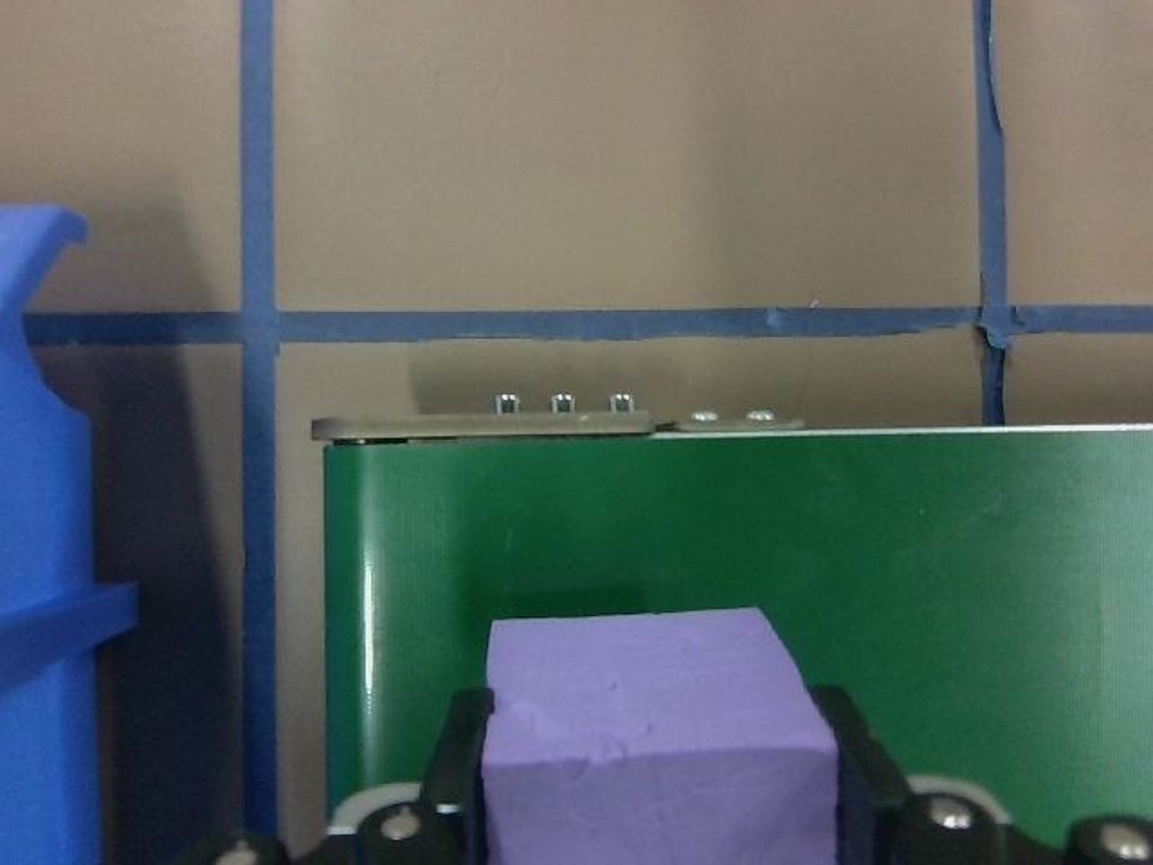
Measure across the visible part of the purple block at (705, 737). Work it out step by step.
True size ≈ 5.6 cm
Opposite edges: (487, 737), (831, 737)
Apparent size = 831 − 487 = 344 px
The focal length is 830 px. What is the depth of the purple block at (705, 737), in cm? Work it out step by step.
Depth = focal length × true size ÷ apparent size = 830 × 5.6 ÷ 344 = 13.5 cm
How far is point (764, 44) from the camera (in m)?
0.275
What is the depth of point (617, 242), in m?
0.269
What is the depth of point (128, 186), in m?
0.256
